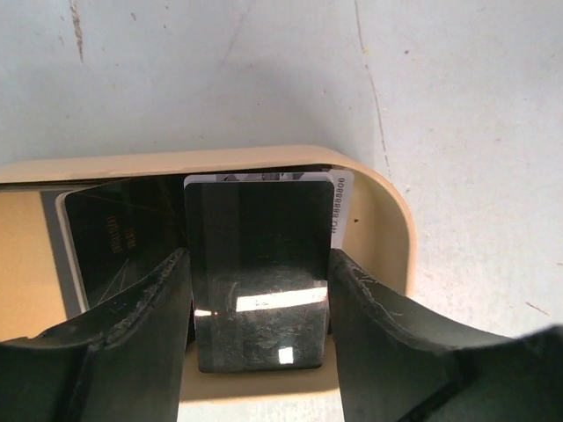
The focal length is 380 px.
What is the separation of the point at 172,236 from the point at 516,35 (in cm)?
16.9

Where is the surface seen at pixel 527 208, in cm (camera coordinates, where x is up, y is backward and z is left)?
(0.1, -19.0, -12.1)

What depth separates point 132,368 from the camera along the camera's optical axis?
75 millimetres

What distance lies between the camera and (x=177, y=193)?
15.5 cm

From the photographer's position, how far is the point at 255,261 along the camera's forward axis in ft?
0.478

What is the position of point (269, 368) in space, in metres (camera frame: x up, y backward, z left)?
(-0.068, -0.163, 0.005)

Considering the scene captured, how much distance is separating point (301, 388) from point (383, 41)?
5.89 inches

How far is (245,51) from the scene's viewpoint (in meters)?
0.156

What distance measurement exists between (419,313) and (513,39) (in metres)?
0.142

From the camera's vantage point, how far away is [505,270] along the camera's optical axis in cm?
20.0

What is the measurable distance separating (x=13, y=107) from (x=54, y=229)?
0.206 ft

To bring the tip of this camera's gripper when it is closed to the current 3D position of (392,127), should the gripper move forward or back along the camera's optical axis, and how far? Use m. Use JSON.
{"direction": "forward", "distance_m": 0.022}

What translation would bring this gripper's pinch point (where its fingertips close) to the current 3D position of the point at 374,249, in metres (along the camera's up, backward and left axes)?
(0.001, -0.027, -0.051)

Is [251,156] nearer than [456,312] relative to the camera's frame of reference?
Yes

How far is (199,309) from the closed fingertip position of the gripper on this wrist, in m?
0.033

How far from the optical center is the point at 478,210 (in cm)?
18.8

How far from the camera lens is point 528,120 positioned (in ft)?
0.578

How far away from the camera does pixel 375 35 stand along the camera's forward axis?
159mm

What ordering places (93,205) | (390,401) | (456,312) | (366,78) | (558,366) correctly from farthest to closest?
(456,312) → (366,78) → (93,205) → (390,401) → (558,366)

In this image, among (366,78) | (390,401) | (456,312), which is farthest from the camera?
(456,312)

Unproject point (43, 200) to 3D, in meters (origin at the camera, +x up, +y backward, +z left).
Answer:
(0.004, -0.131, 0.085)

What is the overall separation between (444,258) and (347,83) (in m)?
0.101

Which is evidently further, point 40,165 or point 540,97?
point 540,97

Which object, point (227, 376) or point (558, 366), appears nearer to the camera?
point (558, 366)

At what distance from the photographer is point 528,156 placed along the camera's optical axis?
0.182m

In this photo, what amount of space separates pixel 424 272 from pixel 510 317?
0.195 feet

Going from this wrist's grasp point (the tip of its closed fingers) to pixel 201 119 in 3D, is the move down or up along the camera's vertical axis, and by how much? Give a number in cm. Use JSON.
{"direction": "up", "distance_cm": 5.8}
